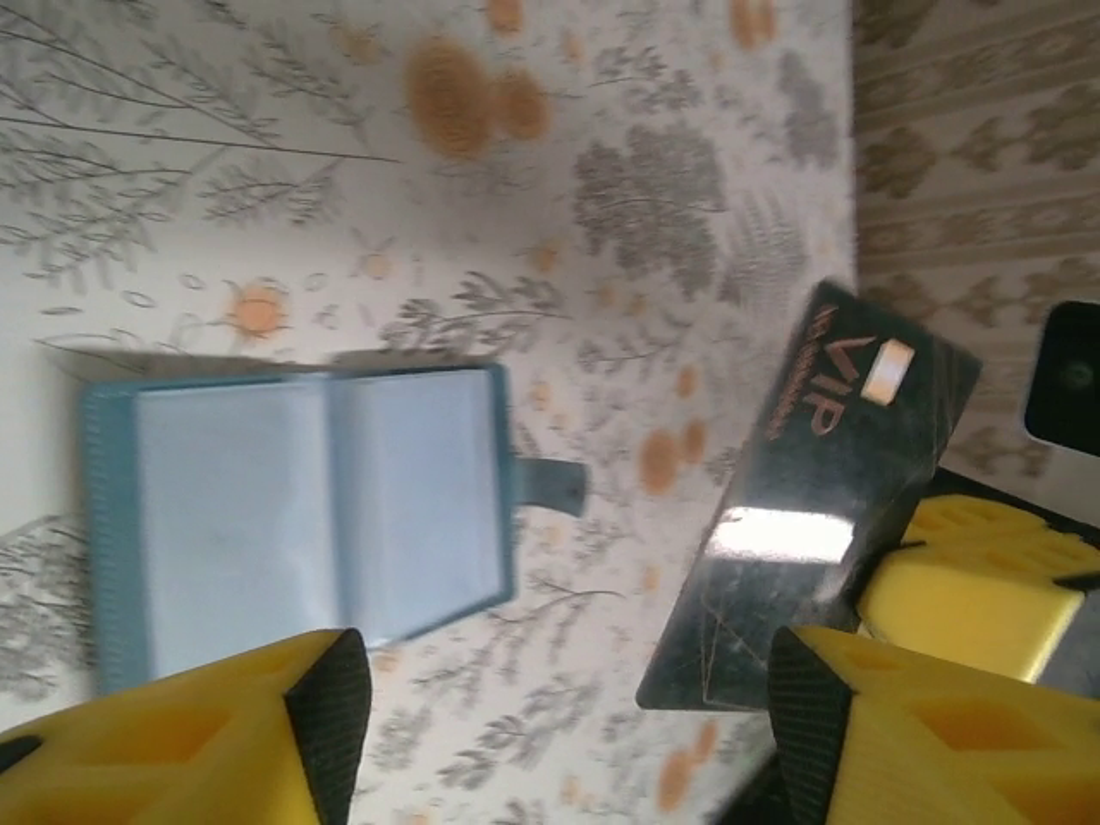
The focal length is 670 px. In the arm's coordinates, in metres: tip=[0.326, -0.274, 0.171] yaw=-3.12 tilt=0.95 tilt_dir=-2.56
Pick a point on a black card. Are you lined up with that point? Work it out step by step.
Black card: pixel (806, 499)
Where the gripper would land if lowered straight down: (177, 537)
Offset right in the image ≈ 0.056 m
Offset up in the image ≈ 0.017 m
Image right, in the arm's axes = (cos(yaw), sin(yaw)) = (cos(-3.12), sin(-3.12)) = (-1.000, -0.022)
Image up, in the arm's axes = (-sin(yaw), cos(yaw)) = (0.022, -1.000)
Move = offset right * image right + offset up * image up = 0.056 * (-1.000, -0.022) + 0.017 * (0.022, -1.000) = (-0.056, -0.018) m
Goal = tip + move = (0.326, -0.274) + (-0.056, -0.018) = (0.270, -0.292) m
Distance to move = sqrt((-0.056)^2 + (-0.018)^2) = 0.059 m
Lined up (within 0.02 m)? 0.059 >= 0.02, so no
